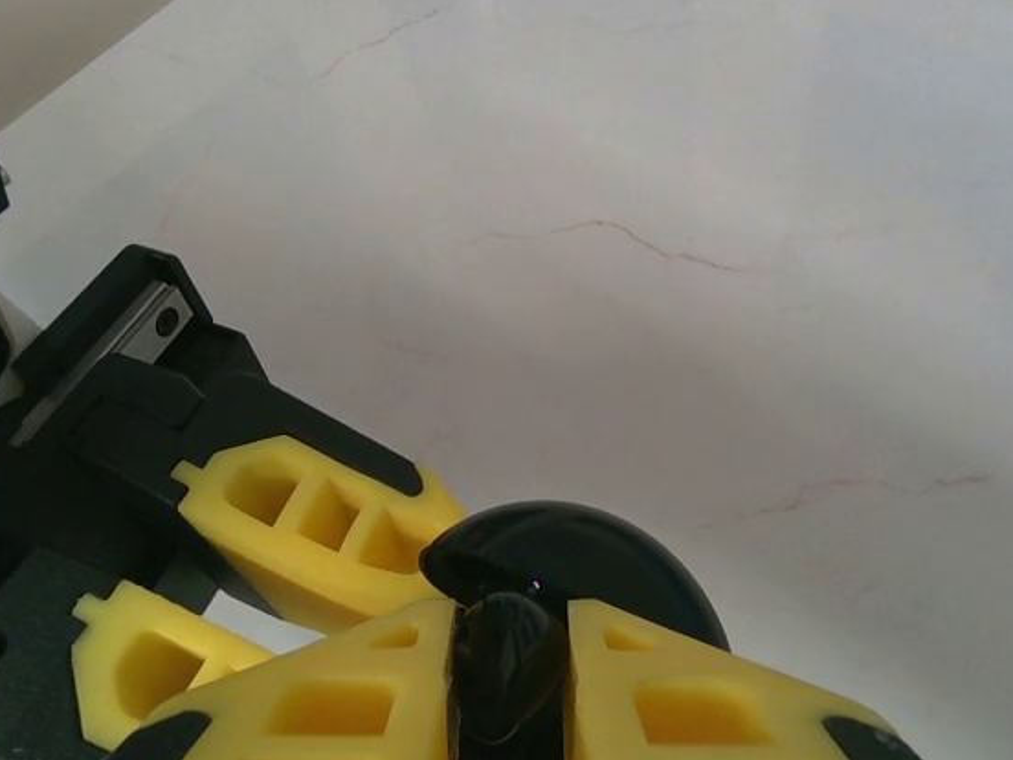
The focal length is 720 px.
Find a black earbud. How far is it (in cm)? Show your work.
Pixel: (511, 674)
Edges: (510, 592), (510, 738)
Apparent span = 738 − 592 = 146 px
True span ≈ 1.8 cm
Distance from the camera = focal length × true span ÷ apparent span = 720 × 1.8 ÷ 146 = 8.9 cm
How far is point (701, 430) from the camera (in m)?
0.28
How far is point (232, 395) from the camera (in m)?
0.12
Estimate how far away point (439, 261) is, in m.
0.35
